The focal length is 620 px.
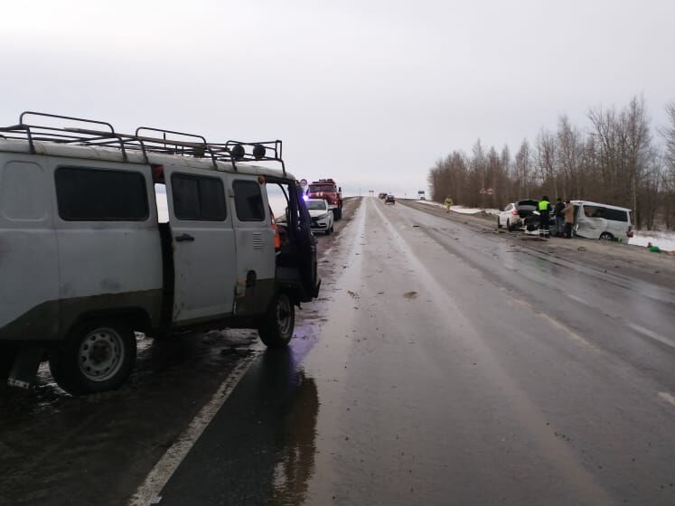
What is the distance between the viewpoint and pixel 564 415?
5.37 meters

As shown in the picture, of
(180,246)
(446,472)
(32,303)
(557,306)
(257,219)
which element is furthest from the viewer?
(557,306)

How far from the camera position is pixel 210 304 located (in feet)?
22.4

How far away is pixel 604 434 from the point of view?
4.91 m

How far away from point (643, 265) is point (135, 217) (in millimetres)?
18264

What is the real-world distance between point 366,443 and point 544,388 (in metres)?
2.40

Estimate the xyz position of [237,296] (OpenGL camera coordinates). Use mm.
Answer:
(-1165, -516, -7209)

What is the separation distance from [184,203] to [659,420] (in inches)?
198

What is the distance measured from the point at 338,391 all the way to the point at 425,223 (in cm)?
4013

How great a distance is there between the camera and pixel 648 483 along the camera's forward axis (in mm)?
4022

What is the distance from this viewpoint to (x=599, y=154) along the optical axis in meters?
63.3

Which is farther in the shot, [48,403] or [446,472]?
[48,403]

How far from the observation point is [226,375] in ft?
22.0

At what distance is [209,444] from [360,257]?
53.9 ft

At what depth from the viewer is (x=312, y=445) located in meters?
4.71

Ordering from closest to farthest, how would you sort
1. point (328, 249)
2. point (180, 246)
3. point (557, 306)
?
point (180, 246), point (557, 306), point (328, 249)

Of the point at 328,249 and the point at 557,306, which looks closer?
the point at 557,306

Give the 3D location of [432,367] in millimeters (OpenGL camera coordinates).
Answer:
(1092, -1317, -6989)

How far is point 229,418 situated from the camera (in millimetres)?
5304

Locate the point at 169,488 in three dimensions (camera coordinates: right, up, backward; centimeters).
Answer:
(-109, -153, -397)

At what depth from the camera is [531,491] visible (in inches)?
154

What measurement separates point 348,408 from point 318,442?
0.83m

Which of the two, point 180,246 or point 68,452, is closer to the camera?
point 68,452
